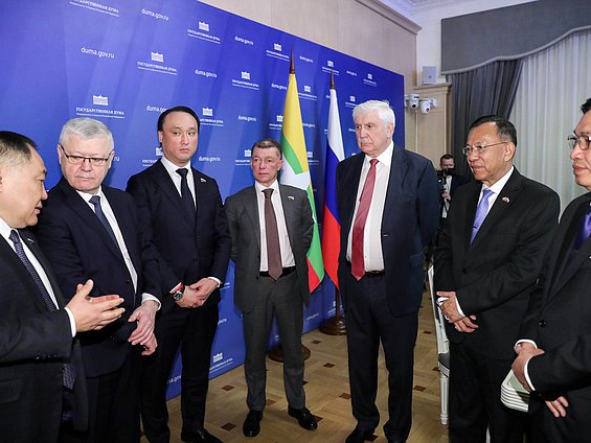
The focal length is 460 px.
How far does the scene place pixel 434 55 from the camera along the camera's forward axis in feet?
21.0

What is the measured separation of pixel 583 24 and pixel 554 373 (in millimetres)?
5524

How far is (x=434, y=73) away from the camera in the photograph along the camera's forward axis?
6.30 metres

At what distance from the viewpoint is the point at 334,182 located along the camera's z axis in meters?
3.93

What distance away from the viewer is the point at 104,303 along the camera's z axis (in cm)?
149

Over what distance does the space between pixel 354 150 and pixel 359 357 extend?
2.96 meters

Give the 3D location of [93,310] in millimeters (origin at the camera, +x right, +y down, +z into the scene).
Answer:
(-623, 276, 1455)

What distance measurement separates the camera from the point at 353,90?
195 inches

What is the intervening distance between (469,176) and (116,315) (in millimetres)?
5499

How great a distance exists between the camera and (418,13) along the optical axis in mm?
6384

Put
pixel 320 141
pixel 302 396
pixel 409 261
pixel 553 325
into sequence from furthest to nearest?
pixel 320 141 → pixel 302 396 → pixel 409 261 → pixel 553 325

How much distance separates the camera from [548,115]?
5.73 meters

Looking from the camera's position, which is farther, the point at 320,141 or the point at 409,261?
the point at 320,141

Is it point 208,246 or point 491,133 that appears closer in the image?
point 491,133

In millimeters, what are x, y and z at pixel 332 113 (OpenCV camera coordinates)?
(320, -941, 4031)

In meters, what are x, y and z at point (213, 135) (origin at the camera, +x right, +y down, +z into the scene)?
(-0.58, -0.62, 3.34)

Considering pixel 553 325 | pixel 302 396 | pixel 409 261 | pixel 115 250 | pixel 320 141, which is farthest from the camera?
pixel 320 141

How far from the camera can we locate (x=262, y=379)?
105 inches

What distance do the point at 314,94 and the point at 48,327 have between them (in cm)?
348

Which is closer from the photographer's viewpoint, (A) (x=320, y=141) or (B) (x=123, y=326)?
(B) (x=123, y=326)

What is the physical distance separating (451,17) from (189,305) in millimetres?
5645

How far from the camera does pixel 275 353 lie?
3.78 meters

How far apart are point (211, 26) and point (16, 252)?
7.79ft
